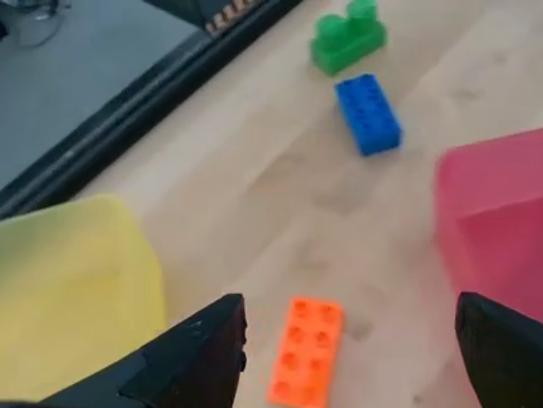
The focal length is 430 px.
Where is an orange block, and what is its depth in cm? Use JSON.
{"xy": [299, 390], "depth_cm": 23.7}
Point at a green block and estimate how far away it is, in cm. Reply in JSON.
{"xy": [349, 37], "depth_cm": 36.1}
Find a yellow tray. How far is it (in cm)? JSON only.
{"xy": [21, 299], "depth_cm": 30.7}
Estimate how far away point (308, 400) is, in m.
0.23
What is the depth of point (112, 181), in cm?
34.9
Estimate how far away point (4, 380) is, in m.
0.28
